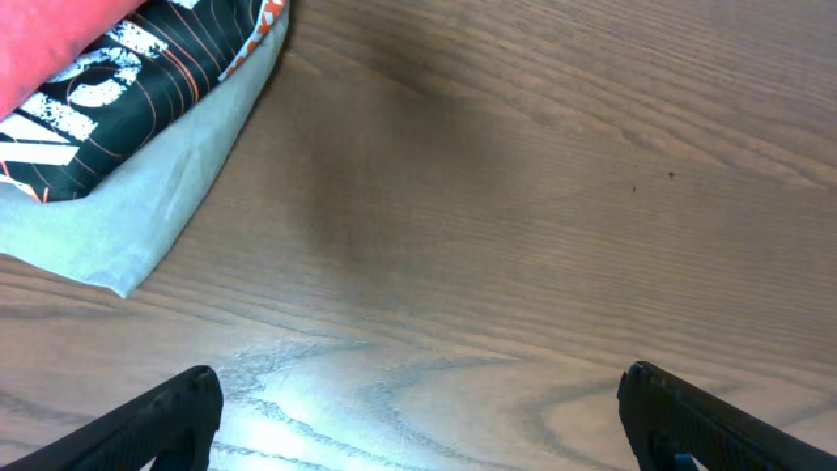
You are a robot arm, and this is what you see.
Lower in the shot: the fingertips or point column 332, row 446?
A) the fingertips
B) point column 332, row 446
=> B
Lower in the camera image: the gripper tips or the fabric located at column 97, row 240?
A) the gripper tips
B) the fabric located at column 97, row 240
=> A
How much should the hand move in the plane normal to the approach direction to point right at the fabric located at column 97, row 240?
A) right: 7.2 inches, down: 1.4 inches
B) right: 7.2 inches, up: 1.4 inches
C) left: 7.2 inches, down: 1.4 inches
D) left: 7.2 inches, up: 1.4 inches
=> C
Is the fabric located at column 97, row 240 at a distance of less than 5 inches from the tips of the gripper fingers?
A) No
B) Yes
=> A
